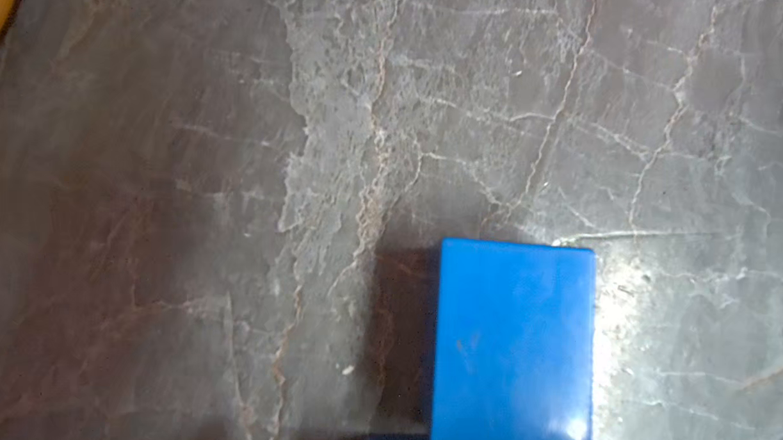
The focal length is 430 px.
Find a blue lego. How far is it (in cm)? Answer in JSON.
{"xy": [513, 337], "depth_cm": 8.5}
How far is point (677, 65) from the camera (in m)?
0.13
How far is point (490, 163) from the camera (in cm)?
12.2
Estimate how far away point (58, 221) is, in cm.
11.4
